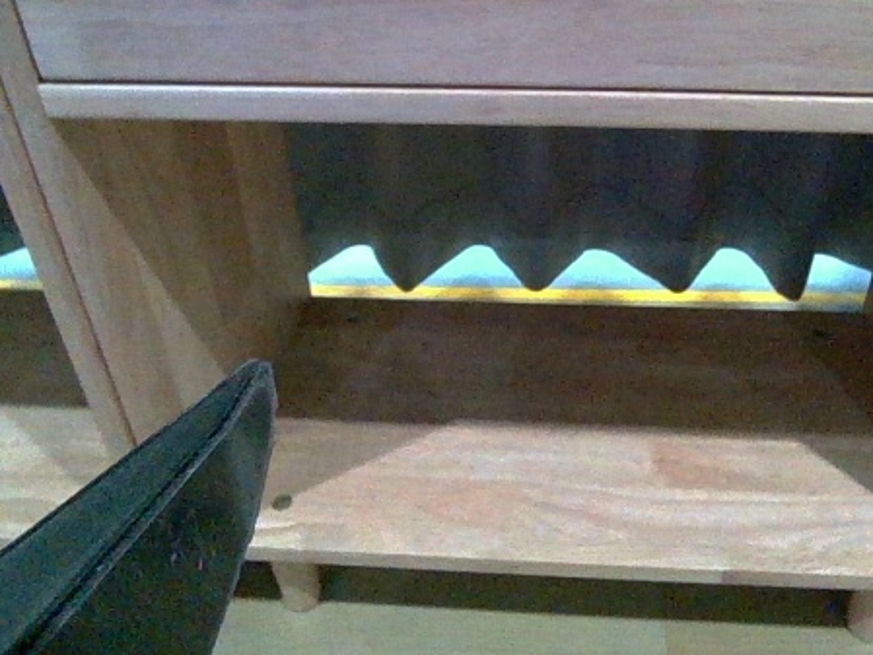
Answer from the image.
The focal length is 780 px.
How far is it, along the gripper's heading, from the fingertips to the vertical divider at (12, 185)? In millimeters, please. 281 mm
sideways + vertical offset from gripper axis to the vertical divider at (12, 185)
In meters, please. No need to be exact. 0.28 m to the left; 0.12 m down
